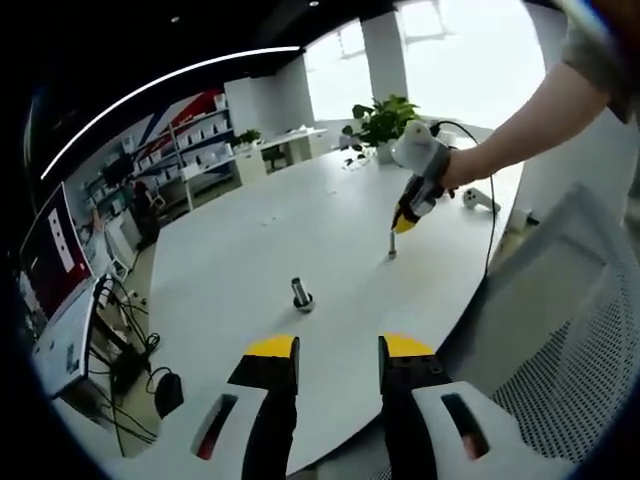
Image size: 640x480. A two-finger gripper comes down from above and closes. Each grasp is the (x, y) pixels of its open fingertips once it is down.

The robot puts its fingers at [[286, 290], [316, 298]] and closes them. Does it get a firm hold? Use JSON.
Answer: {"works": true}

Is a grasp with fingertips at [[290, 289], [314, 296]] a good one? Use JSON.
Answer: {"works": true}

